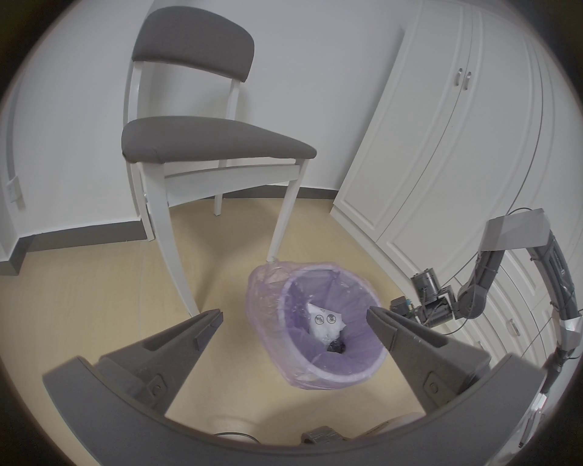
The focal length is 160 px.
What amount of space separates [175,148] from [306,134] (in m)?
0.894

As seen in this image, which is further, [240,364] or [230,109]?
[230,109]

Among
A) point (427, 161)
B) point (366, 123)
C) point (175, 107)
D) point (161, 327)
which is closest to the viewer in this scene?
point (161, 327)

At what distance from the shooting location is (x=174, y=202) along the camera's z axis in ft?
0.575

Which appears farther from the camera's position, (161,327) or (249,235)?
(249,235)

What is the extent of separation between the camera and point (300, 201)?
1124mm

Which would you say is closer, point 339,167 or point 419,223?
point 419,223

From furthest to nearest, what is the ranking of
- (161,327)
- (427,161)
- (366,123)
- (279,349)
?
(366,123) → (427,161) → (161,327) → (279,349)

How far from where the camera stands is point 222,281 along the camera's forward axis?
0.483m

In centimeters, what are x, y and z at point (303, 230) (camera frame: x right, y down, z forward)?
(7.2, -2.0, 85.1)

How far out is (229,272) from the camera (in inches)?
20.41

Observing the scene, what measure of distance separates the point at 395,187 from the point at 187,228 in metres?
0.991

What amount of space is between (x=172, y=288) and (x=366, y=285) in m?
0.545

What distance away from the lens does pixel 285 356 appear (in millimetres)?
188

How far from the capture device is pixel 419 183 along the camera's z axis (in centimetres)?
57.2

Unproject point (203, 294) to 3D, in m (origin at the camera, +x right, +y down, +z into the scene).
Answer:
(-0.266, 0.185, 0.428)

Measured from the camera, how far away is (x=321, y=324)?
0.364 meters

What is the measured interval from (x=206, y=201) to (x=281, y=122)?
58.8cm

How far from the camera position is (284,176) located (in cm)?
34.9

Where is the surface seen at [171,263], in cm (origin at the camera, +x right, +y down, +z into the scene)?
(-19.6, 4.9, 21.9)

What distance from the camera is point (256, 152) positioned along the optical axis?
0.697 feet

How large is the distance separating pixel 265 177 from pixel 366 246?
78.2cm

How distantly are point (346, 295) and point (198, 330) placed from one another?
13.80 inches
